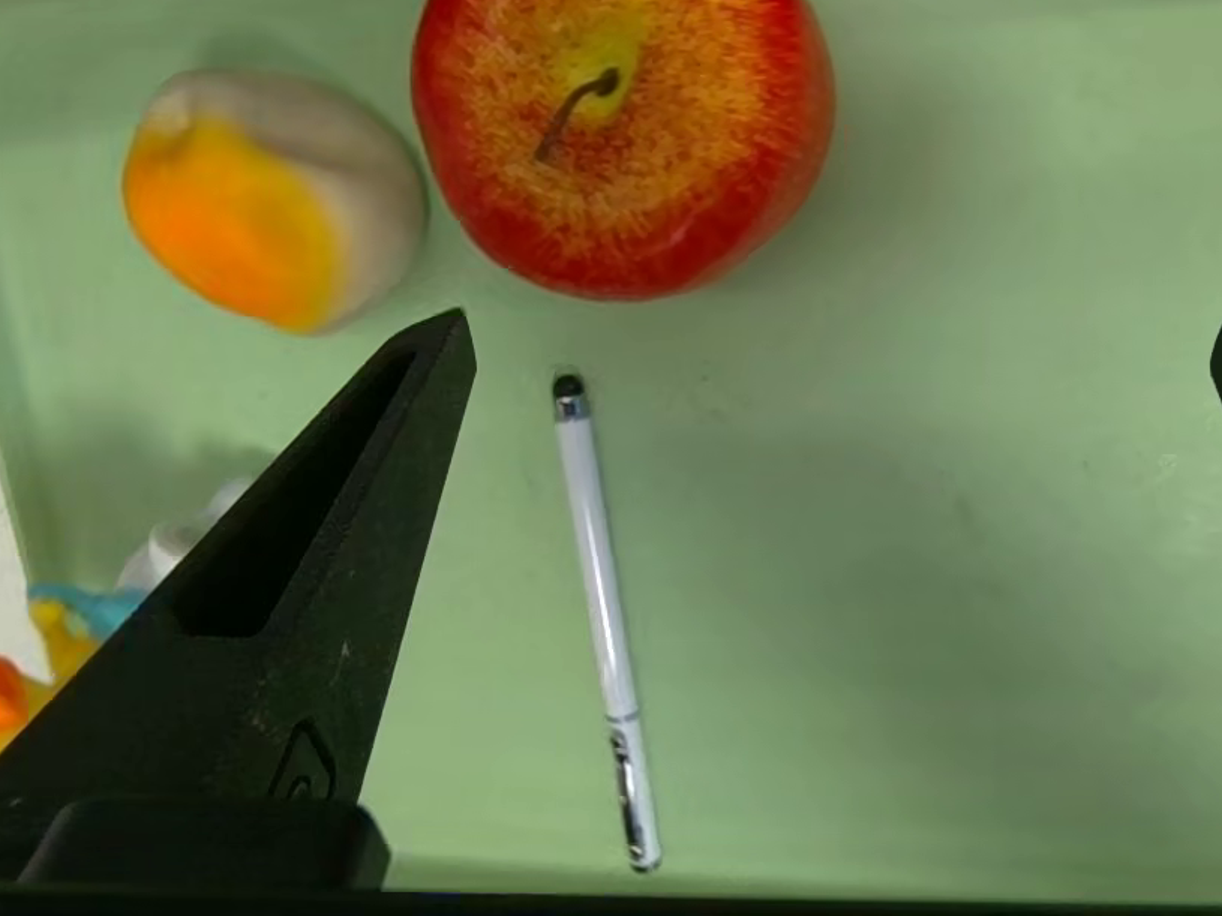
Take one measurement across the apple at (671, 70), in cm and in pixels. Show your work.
Actual span ~ 7.0 cm
Opposite edges: (422, 133), (821, 33)
Span in the image = sqrt((821 - 422)**2 + (133 - 33)**2) = 411 px
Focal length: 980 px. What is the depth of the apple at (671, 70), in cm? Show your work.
Distance from the camera = focal length * actual span / span in the image = 980 * 7.0 / 411 = 16.7 cm
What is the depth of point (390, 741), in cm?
28.2
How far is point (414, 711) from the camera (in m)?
0.278
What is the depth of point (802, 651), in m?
0.249
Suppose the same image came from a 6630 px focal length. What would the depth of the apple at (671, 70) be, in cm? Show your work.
Distance from the camera = focal length * actual span / span in the image = 6630 * 7.0 / 411 = 112.9 cm
